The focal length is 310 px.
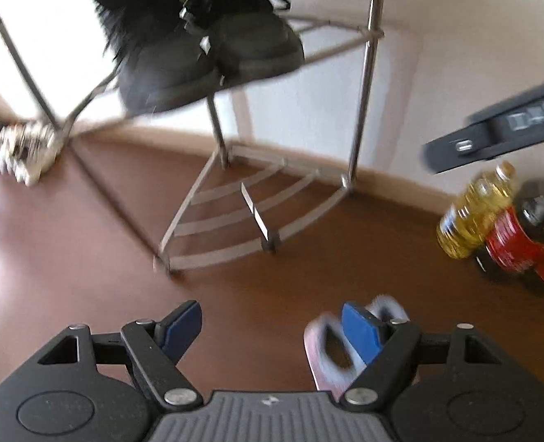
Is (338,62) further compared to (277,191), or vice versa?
(277,191)

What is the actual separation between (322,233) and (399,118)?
0.319 metres

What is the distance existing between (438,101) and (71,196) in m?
1.060

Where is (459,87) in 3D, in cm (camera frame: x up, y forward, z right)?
(24.7, 44.4, 34.0)

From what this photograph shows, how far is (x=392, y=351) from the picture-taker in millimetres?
78

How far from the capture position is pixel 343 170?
74.3 cm

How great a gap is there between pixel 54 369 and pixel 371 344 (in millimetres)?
104

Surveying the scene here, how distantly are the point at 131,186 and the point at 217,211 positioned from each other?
303 mm

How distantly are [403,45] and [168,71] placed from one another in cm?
40.1

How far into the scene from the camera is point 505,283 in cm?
60.3

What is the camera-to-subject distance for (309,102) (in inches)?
24.73

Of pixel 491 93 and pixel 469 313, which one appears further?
pixel 469 313

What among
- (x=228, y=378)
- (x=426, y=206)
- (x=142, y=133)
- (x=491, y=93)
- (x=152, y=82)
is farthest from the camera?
(x=142, y=133)

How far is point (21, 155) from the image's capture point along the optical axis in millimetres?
891

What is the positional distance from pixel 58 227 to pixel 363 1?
99.9cm

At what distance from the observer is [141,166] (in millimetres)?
894

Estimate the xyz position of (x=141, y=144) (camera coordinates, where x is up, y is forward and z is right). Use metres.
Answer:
(0.260, 0.949, -0.439)

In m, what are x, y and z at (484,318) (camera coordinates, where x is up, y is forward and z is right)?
(-0.223, 0.568, 0.502)

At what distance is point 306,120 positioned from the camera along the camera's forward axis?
0.676 metres

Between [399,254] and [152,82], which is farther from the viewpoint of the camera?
[399,254]

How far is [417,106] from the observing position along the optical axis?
0.524 m

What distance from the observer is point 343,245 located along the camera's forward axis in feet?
2.305

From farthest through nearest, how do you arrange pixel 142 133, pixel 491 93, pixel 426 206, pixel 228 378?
pixel 142 133
pixel 426 206
pixel 228 378
pixel 491 93
